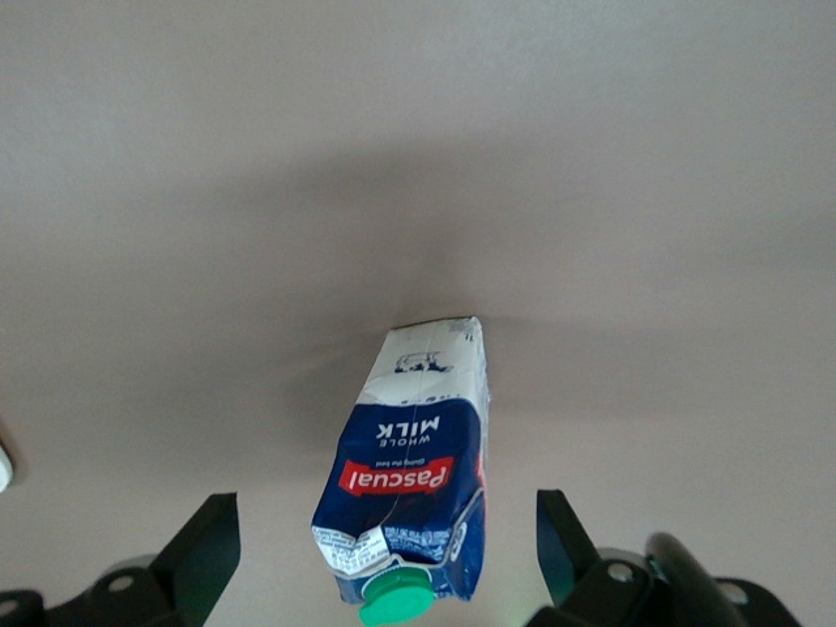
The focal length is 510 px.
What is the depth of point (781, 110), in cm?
31.7
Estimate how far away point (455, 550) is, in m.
0.23
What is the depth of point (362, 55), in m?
0.32
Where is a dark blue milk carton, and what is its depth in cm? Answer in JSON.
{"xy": [399, 519], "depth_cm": 22.1}
